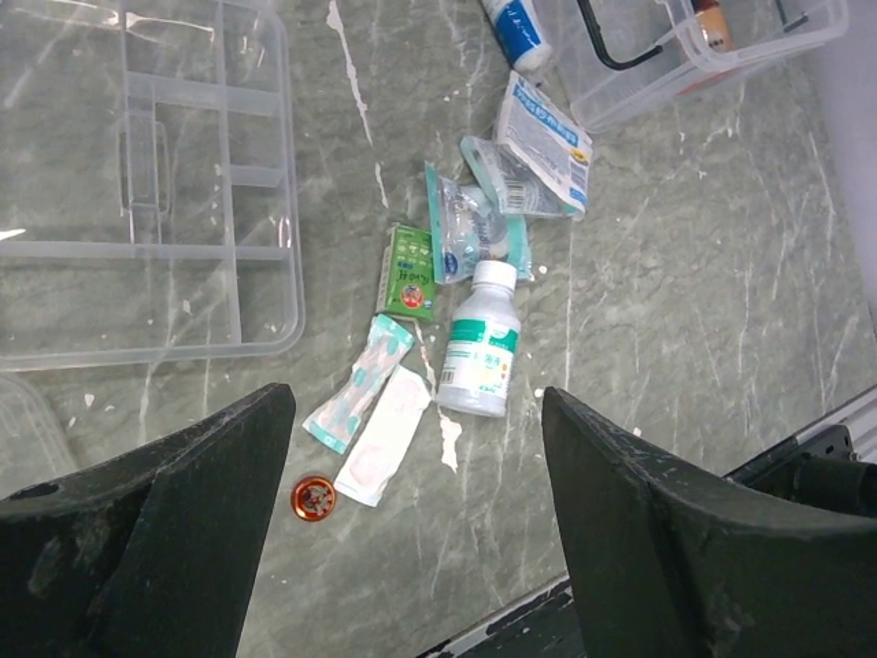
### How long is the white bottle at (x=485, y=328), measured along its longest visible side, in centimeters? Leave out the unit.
10.1

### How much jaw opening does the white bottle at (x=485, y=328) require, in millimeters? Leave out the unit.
42

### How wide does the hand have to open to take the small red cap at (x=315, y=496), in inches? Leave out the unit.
1.0

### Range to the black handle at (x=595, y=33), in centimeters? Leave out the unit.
36.0

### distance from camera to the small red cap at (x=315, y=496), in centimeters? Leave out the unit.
31.4

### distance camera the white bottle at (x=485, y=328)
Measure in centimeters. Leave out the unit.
33.7

